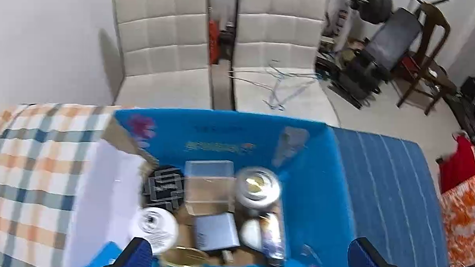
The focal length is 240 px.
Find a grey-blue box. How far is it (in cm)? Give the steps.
Location: (216, 232)
Edges: (194, 235), (236, 229)
Apparent size = √((236 − 194)² + (235 − 229)²) = 42 px
True size ≈ 6.1 cm
Depth = focal length × true size / apparent size = 240 × 6.1 / 42 = 34.9 cm
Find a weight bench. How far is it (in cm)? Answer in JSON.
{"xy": [392, 39], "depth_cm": 142.3}
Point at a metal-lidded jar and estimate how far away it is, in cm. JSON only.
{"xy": [258, 186], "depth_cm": 34.4}
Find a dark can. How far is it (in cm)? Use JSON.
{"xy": [273, 239], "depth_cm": 32.5}
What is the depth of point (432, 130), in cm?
176.8
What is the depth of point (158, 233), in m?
0.305
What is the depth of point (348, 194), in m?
0.428
